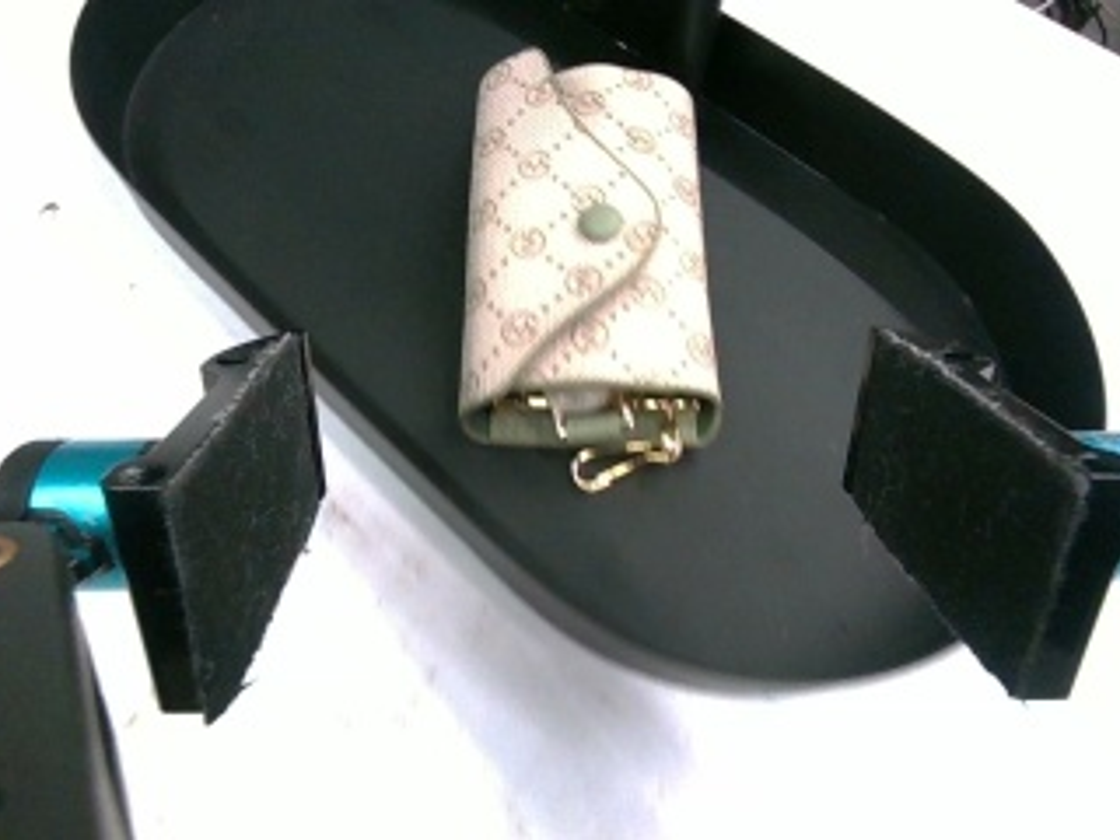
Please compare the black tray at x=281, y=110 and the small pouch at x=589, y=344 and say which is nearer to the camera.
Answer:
the small pouch
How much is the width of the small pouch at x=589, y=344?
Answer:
5.7 cm
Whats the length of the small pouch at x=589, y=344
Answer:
11.1 cm
